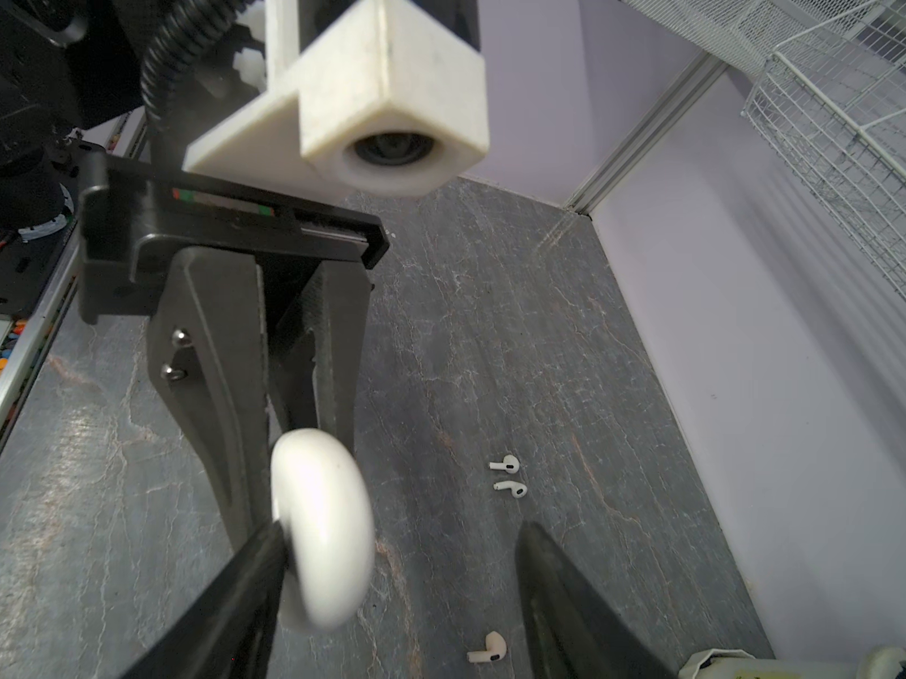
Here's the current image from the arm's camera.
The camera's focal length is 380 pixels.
Estimate the distance from the fingertips to the white earbud at pixel (492,642).
0.287 meters.
